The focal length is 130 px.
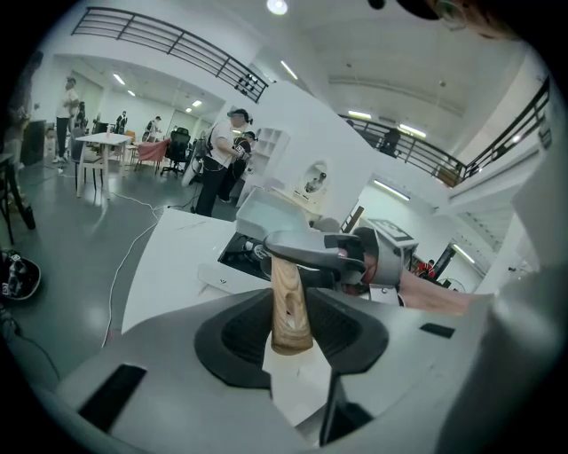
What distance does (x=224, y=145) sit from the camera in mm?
1279

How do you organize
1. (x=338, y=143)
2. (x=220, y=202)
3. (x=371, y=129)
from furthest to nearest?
(x=371, y=129), (x=220, y=202), (x=338, y=143)

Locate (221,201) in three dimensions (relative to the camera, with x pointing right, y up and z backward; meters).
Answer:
(-1.352, 0.499, -2.594)

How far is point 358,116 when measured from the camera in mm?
4812

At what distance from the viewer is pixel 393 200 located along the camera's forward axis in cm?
341.1

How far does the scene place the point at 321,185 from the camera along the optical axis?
7.420 ft

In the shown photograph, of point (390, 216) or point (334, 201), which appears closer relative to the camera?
point (334, 201)

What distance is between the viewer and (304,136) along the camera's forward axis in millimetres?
2354

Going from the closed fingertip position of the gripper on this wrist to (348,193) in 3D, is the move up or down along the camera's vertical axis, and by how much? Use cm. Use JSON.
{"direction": "up", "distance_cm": 57.7}

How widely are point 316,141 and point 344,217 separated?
1505 millimetres

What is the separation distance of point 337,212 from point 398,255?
7.179ft

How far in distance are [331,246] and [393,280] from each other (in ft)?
0.25

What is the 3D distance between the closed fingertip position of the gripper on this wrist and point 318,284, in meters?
0.05

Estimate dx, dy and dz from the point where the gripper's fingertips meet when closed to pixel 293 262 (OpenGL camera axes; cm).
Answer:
(-0.1, 1.3, -3.2)

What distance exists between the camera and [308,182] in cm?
238.2

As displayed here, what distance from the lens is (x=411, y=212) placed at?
312.4 centimetres

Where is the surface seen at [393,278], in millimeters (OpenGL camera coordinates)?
(111, -56, -113)

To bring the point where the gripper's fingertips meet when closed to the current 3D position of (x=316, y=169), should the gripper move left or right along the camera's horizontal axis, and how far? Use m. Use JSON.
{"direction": "right", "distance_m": 0.527}

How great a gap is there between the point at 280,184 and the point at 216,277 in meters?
2.61

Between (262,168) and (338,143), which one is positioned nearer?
(338,143)

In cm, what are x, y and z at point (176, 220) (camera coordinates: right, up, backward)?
(-41.3, 2.0, -41.8)

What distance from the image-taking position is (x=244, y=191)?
259.2 cm

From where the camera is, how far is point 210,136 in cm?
122.9

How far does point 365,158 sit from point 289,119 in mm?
1890

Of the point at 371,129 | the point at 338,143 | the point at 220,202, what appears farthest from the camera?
the point at 371,129

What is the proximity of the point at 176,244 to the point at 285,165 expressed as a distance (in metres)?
2.65
